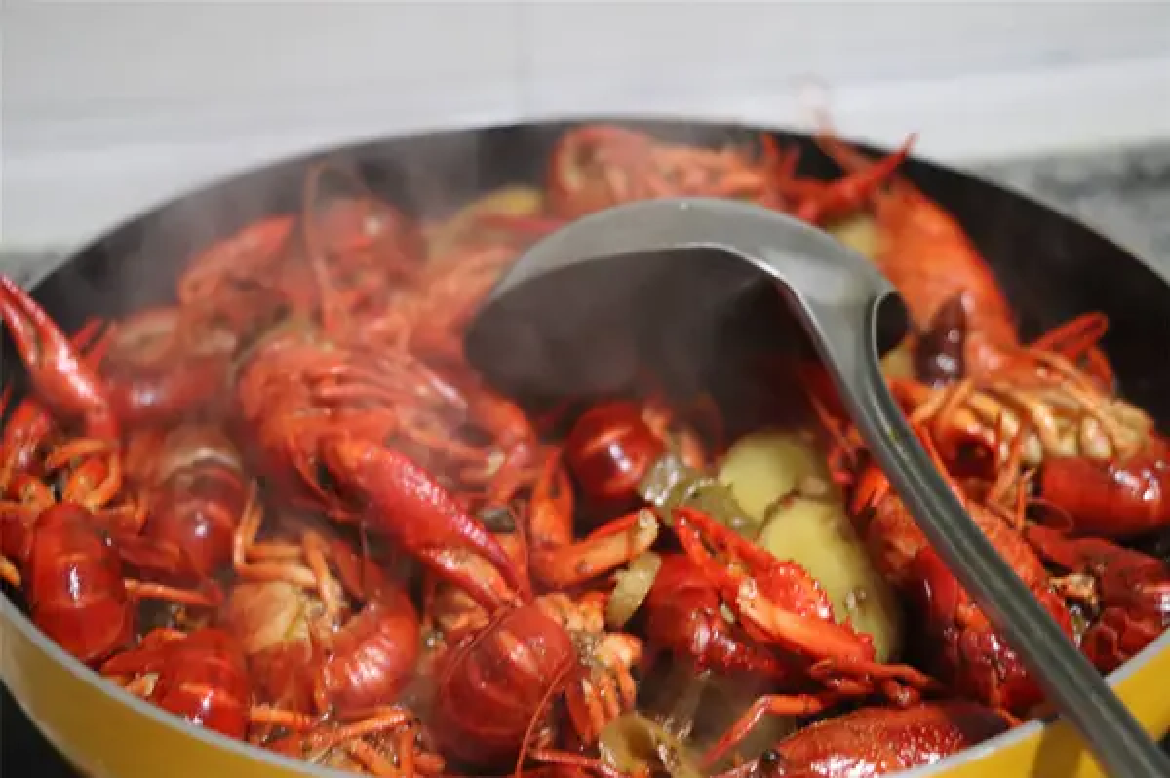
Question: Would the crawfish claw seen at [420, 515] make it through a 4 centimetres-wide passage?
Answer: yes

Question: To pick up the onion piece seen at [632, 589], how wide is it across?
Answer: 0.6 centimetres

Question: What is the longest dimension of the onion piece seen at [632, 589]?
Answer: 1.7 centimetres

